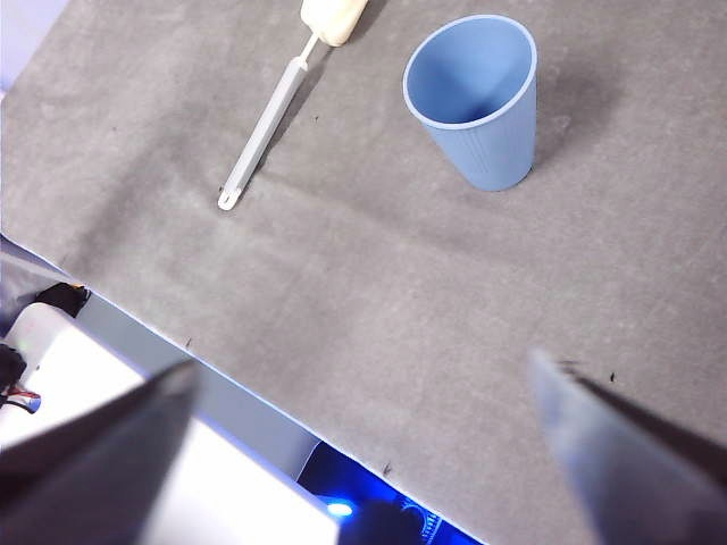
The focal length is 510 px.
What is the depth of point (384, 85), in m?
0.478
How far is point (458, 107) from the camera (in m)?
0.393
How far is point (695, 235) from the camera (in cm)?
33.6
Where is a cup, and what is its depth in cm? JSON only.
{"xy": [470, 74], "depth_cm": 36.9}
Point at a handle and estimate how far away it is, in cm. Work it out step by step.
Position in the image: (297, 70)
Endpoints: (221, 208), (302, 59)
Size in the image = √((302 − 221)² + (208 − 59)²) = 170 px
Real size ≈ 17.1 cm
Depth = focal length × real size / size in the image = 510 × 17.1 / 170 = 51.3 cm
